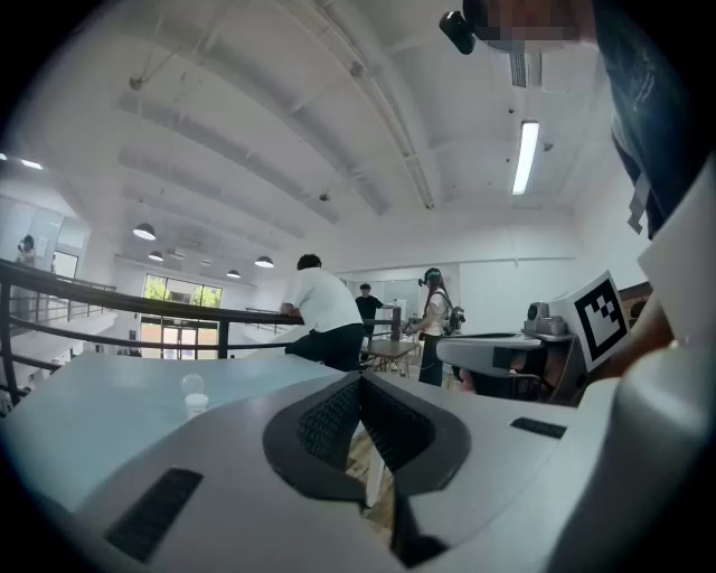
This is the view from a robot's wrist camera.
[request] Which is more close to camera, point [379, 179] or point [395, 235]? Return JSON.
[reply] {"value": "point [379, 179]"}
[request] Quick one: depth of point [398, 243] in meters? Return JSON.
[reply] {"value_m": 3.68}
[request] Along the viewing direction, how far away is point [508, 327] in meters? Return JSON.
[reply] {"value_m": 2.76}
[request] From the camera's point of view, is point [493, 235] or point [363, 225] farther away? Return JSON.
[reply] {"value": "point [363, 225]"}
